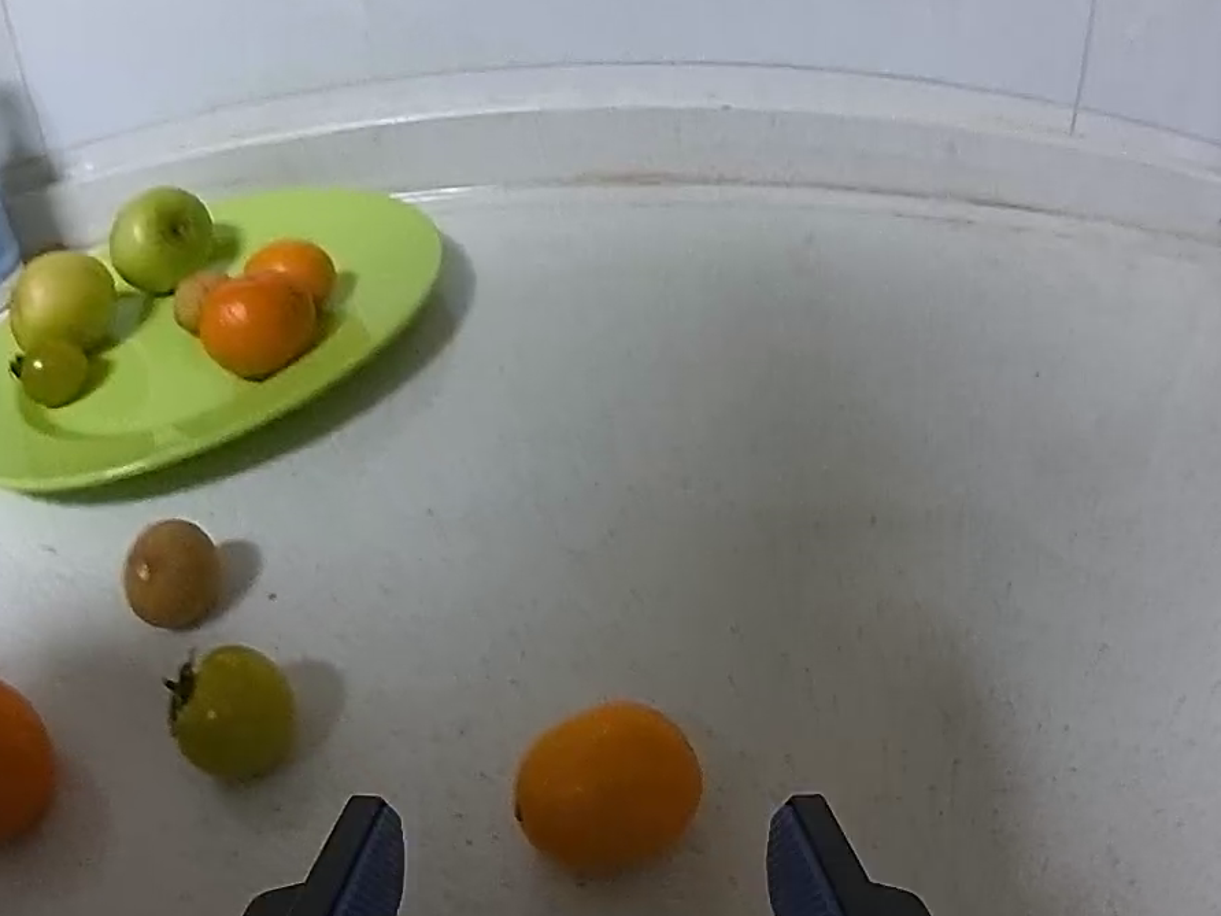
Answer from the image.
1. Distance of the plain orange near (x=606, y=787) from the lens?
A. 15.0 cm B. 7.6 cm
A
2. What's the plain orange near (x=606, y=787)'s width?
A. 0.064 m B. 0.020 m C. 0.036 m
C
